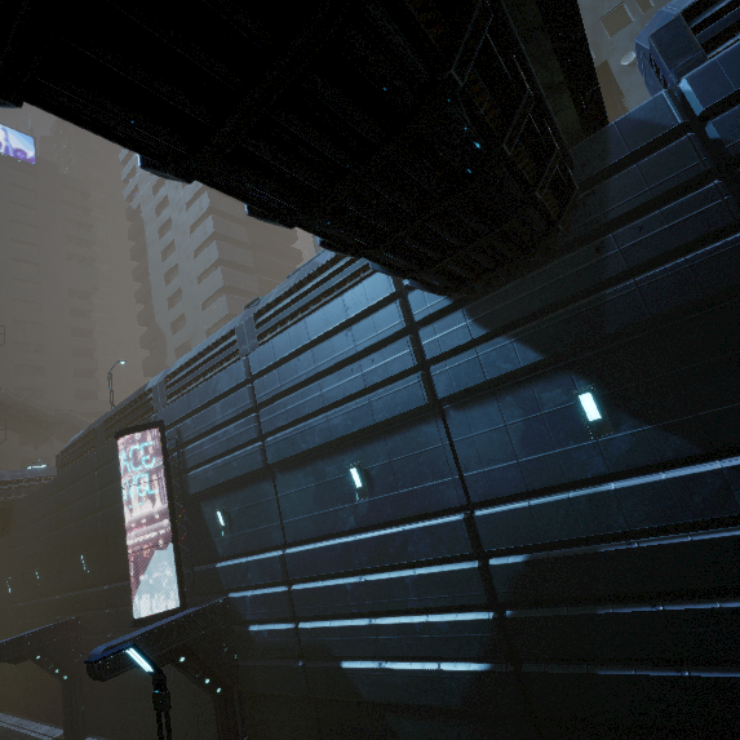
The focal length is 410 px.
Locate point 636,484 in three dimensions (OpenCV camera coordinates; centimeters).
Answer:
(439, 189, 664)

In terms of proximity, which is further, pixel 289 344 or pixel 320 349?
pixel 289 344

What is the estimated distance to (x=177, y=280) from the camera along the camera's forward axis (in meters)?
45.1

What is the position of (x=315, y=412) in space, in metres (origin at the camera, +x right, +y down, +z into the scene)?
(-1.46, 1.16, 11.31)

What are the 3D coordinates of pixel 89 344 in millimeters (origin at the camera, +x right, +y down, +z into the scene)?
(-38876, -3582, 58969)

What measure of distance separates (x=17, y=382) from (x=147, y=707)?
5008cm

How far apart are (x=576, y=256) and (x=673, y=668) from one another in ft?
22.6

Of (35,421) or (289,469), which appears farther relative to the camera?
(35,421)

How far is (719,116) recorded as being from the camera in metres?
6.31

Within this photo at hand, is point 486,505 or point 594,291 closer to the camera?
point 594,291

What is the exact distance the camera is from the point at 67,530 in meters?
21.3

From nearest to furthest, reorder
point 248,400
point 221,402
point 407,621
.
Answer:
point 407,621 → point 248,400 → point 221,402

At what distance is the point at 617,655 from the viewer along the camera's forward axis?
6628mm

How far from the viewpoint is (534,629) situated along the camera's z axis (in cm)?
745

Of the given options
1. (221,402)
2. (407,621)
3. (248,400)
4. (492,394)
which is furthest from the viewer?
(221,402)

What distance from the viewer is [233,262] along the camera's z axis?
42.0 meters

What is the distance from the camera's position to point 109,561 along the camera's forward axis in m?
18.7

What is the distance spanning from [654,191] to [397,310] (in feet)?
17.6

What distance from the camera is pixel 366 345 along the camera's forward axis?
33.9 ft

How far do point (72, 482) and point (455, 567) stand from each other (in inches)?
839

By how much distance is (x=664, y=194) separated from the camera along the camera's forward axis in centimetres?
670

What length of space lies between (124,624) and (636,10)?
3610cm

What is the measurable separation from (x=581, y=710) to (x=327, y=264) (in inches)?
443
